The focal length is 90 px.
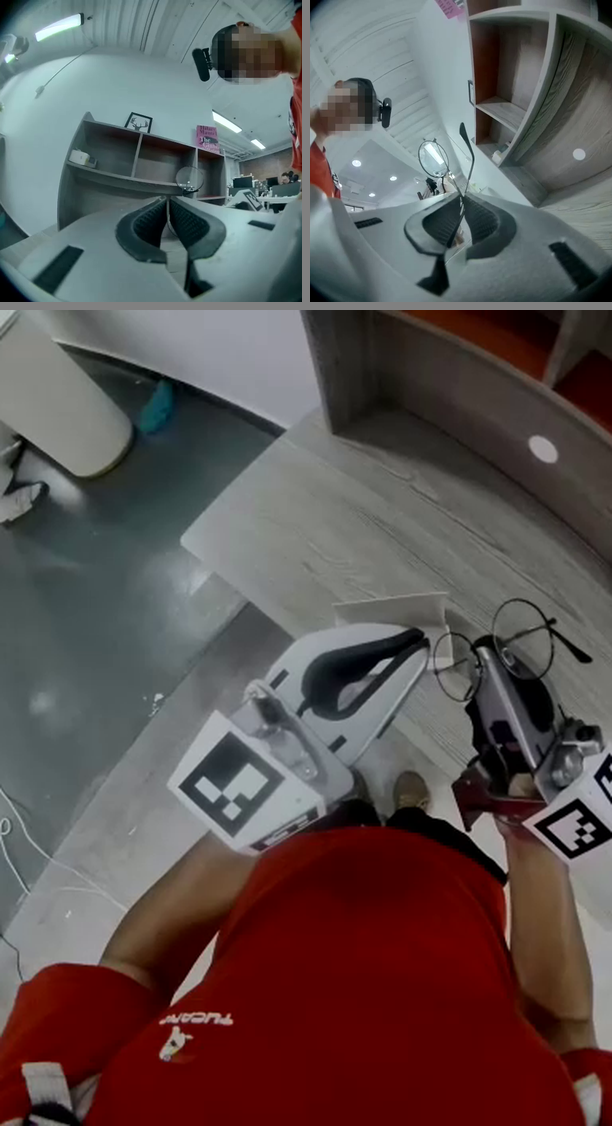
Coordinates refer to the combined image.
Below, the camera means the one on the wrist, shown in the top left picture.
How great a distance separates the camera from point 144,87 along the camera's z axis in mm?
710

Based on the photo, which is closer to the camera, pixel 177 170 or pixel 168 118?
pixel 177 170

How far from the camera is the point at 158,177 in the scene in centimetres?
50.0

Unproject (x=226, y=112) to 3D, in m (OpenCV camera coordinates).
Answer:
(1.814, -0.973, 1.589)

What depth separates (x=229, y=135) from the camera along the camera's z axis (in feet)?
7.248

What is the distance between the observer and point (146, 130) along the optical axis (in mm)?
534

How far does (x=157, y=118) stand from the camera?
0.624 meters

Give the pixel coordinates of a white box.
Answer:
(79,157)

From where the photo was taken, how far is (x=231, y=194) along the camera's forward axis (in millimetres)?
1544

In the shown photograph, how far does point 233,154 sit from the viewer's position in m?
2.842

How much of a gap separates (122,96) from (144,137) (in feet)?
1.479

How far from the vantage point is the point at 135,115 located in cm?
58.3

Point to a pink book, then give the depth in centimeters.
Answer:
(206, 137), 56.7 centimeters

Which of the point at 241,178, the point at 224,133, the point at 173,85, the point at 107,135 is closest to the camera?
the point at 107,135

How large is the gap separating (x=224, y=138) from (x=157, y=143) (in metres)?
3.206

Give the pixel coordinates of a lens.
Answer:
(189, 177)

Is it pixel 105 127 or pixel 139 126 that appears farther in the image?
pixel 139 126

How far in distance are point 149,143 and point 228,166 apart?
408.0 centimetres

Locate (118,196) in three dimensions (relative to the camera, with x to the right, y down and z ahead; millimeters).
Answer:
(-175, 238, 436)

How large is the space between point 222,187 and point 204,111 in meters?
0.750
